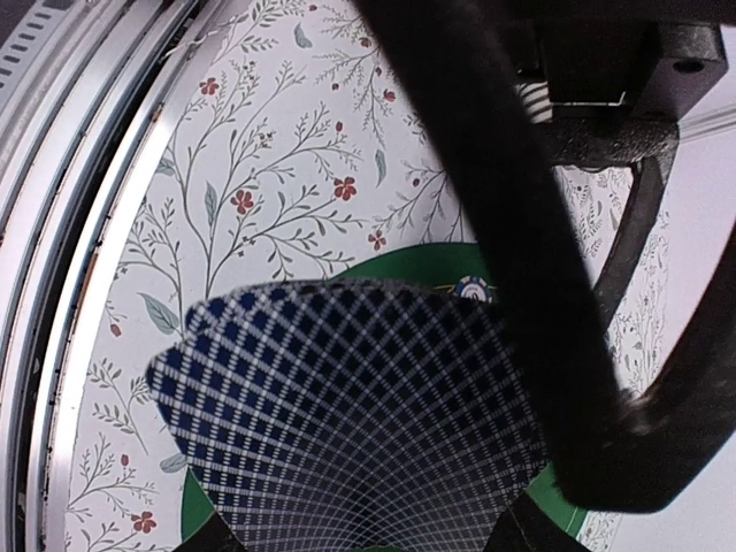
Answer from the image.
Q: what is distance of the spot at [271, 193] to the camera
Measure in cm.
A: 26.3 cm
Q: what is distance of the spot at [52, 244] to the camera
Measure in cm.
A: 19.4 cm
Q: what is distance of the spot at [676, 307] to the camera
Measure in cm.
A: 50.3 cm
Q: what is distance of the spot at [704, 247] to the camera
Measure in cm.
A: 47.8 cm
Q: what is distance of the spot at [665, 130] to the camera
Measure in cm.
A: 9.8 cm
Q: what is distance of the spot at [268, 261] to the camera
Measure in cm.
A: 25.9 cm
